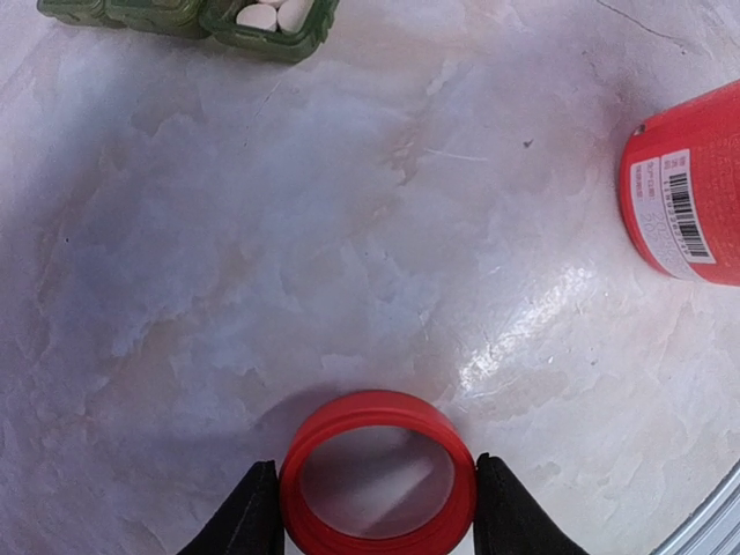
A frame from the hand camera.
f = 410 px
### What distance separates pixel <318, 427> from the camera?
A: 8.8cm
B: 2.2cm
C: 4.4cm
D: 1.1cm
A

### Less than 4.9cm from the camera: is that where pixel <167, 296> is?
A: No
B: Yes
A

### How far is pixel <230, 331> from me, looking through this camera?
A: 10.3cm
B: 17.9cm
A

### How far away does pixel <634, 489> sit from the point where this was shot?
A: 2.7cm
B: 5.5cm
C: 11.0cm
C

